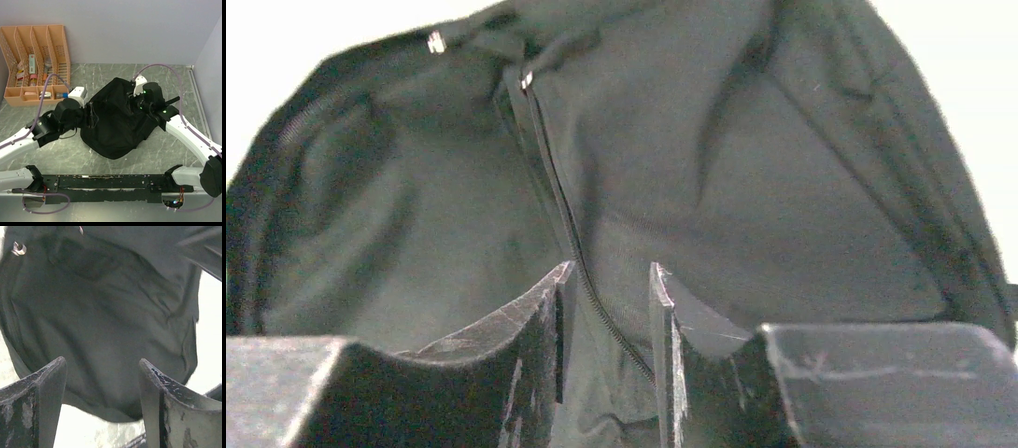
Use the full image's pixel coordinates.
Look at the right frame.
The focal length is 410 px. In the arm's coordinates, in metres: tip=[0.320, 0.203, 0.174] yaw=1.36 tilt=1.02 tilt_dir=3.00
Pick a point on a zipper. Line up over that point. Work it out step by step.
Zipper: at (548, 158)
Going straight down, the gripper lands at: (628, 274)
Error right in the image: about -0.040 m
Error up in the image: about 0.058 m
Image right, in the arm's axes = (cos(yaw), sin(yaw)) = (cos(1.36), sin(1.36)) = (0.209, 0.978)
Image up, in the arm's axes = (-sin(yaw), cos(yaw)) = (-0.978, 0.209)
Move = error right * image right + error up * image up = -0.040 * (0.209, 0.978) + 0.058 * (-0.978, 0.209) = (-0.065, -0.027) m
Goal = tip + move = (0.320, 0.203) + (-0.065, -0.027) = (0.255, 0.176) m
Length of the move = sqrt((-0.065)^2 + (-0.027)^2) = 0.070 m
Lined up before the move (within 0.02 m)? 0.070 >= 0.02, so no
